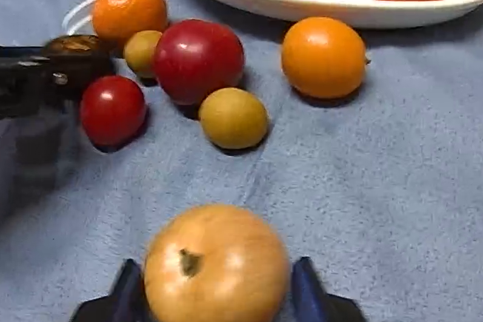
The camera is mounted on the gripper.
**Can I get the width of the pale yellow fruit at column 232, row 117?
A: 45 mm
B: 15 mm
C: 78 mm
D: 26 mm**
D

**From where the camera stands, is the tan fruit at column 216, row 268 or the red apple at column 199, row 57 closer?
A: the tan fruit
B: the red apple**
A

